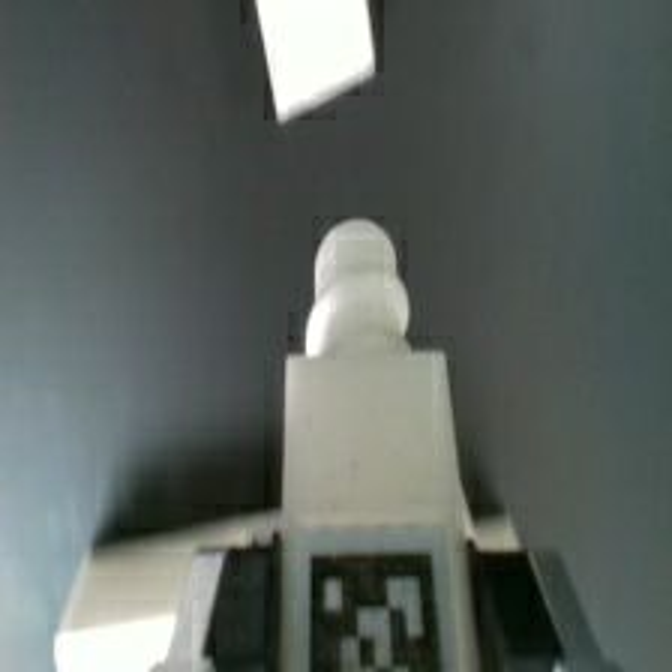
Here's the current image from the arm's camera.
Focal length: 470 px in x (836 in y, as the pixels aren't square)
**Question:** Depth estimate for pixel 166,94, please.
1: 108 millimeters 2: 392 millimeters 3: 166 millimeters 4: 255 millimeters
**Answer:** 3

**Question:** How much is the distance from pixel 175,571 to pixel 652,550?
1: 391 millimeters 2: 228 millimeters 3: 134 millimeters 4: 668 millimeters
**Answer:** 2

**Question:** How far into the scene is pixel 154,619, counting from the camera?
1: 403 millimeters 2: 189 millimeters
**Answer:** 2

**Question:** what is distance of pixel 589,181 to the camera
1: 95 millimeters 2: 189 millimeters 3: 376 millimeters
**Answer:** 2

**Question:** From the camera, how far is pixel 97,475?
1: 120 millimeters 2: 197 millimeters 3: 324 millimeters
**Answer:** 2

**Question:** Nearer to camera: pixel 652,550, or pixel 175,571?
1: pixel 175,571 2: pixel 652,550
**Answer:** 1

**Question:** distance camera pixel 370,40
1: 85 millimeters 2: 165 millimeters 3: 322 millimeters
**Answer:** 2

